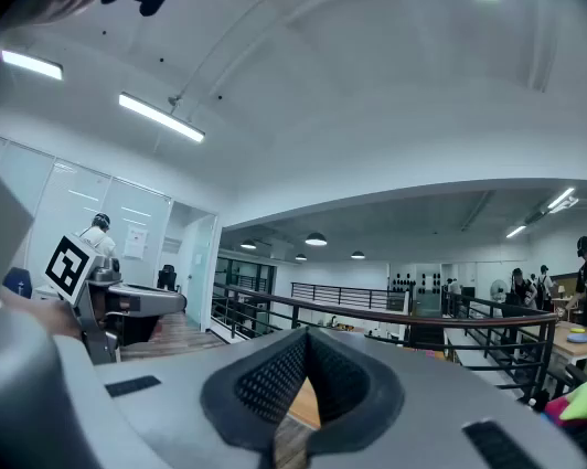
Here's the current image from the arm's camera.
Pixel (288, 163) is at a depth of 2447mm.
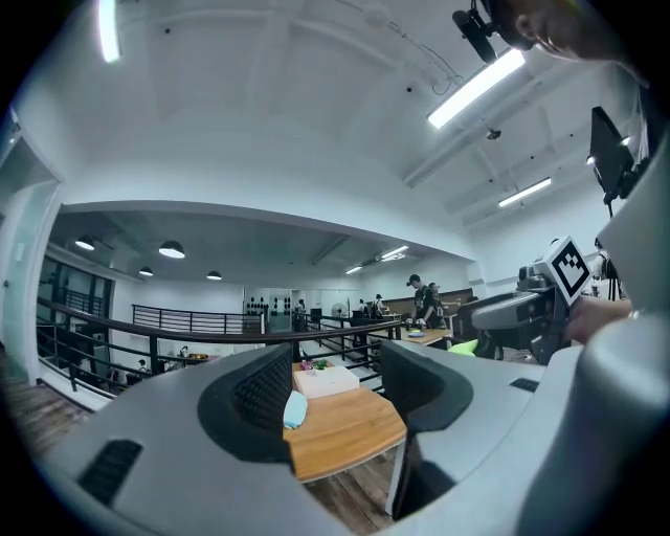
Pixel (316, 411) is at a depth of 543mm.
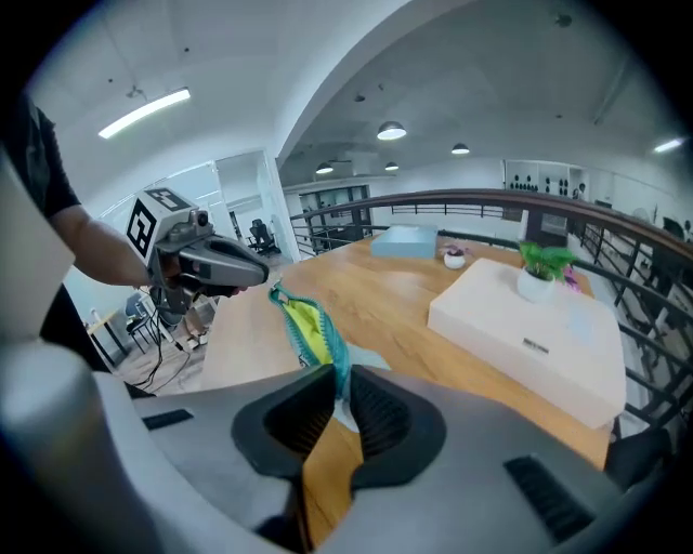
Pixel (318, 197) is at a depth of 5809mm.
